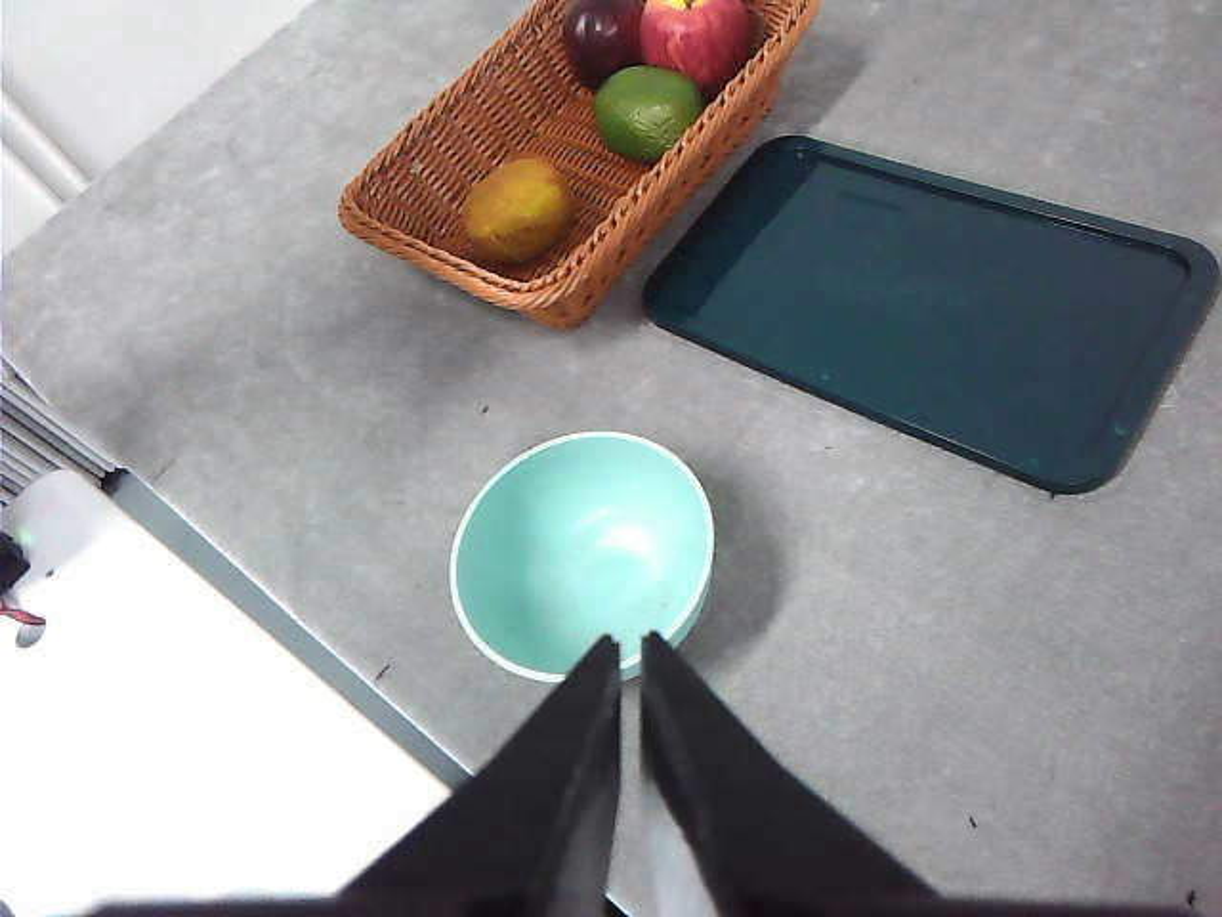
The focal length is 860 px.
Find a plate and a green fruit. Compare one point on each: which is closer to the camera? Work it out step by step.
Plate: pixel (936, 304), depth: about 45.9 cm
Green fruit: pixel (646, 109), depth: about 52.3 cm
Comparison: 45.9 < 52.3
Closer: plate
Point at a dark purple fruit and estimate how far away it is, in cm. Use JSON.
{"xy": [602, 33], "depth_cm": 55.5}
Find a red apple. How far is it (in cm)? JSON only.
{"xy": [699, 37], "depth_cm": 52.5}
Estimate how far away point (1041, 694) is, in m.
0.352
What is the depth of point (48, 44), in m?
1.257
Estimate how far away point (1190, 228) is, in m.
0.451
